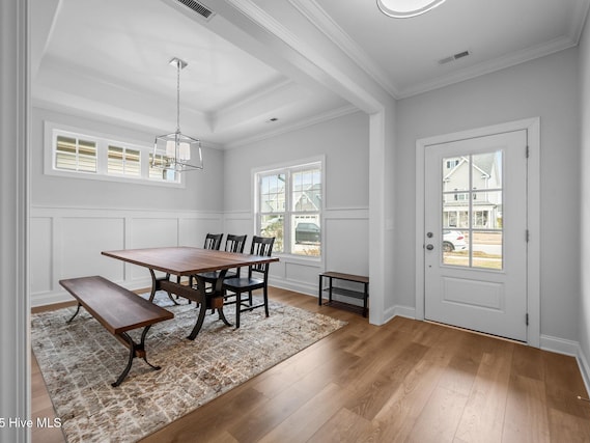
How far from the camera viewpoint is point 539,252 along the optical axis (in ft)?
8.19

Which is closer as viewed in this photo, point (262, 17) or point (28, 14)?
point (28, 14)

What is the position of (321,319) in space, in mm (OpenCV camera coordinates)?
(316, 1130, 3210)

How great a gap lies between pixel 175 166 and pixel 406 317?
3.36 m

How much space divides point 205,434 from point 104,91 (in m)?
4.18

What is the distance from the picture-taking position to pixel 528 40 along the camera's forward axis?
240 centimetres

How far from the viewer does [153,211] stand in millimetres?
4840

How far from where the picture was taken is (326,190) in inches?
162

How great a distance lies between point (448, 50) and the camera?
2.56 meters

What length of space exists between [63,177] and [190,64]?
2.48 m

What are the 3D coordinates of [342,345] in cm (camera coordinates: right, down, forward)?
(45, 115, 257)

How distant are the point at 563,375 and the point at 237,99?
467 cm

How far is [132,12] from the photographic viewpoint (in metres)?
2.40

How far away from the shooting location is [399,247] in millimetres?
3371

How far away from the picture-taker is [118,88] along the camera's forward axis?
385 cm

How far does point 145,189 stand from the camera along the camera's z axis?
4763 mm

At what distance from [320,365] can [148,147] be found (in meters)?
4.49

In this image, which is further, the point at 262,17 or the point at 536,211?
the point at 536,211

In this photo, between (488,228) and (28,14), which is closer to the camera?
(28,14)

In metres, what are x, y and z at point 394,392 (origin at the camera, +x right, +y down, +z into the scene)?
(0.68, 1.16, 1.88)

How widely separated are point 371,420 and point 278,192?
12.4ft

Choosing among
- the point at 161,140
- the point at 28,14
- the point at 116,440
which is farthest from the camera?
the point at 161,140

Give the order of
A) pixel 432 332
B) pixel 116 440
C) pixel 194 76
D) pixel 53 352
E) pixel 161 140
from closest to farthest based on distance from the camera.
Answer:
pixel 116 440 < pixel 53 352 < pixel 432 332 < pixel 194 76 < pixel 161 140
